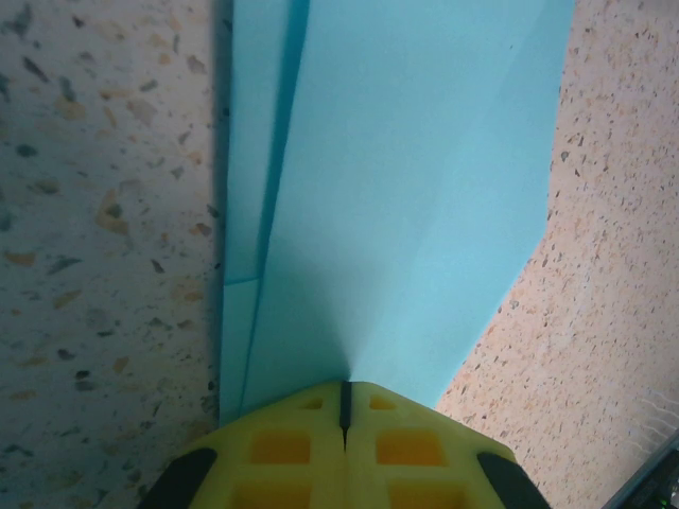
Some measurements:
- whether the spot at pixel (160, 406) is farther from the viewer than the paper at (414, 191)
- Nope
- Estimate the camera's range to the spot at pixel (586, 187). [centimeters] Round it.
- ~14cm
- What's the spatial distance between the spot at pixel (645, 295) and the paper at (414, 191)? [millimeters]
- ~194mm
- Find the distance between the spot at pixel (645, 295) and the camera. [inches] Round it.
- ~8in
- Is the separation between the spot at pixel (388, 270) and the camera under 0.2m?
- Yep
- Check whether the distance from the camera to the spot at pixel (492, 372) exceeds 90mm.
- Yep
